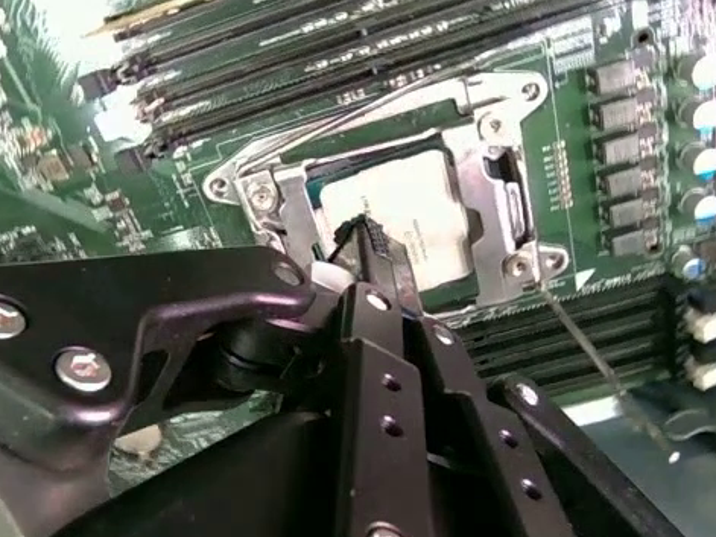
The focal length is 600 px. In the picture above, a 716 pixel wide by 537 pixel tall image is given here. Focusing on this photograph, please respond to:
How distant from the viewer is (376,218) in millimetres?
184

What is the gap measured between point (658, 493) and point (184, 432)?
16.8cm

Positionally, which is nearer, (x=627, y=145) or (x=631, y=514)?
(x=631, y=514)

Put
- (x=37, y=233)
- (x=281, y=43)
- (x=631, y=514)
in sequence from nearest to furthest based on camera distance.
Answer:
(x=631, y=514) → (x=281, y=43) → (x=37, y=233)

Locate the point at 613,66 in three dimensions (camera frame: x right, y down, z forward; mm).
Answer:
(69, -54, 168)

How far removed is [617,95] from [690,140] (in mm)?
30

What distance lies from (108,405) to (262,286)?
0.044 metres

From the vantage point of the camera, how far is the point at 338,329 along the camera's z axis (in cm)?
11.5

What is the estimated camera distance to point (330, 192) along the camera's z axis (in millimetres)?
179

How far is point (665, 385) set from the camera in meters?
0.228

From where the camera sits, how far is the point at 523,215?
186 mm

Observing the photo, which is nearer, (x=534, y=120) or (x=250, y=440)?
(x=250, y=440)

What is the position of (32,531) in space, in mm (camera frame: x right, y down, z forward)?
(-36, 29, 62)

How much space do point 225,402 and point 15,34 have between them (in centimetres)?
12.4

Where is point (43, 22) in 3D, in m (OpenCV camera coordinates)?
(-0.085, -0.067, 0.161)

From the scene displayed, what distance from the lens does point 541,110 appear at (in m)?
0.180

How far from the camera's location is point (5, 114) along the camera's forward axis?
0.561 feet

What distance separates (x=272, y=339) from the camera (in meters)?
0.116

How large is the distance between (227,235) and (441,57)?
8.3 centimetres

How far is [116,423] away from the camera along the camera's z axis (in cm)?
7.0

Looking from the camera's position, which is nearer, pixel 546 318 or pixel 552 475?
pixel 552 475

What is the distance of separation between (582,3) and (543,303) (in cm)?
9.3

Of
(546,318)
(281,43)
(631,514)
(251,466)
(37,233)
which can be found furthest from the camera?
(546,318)
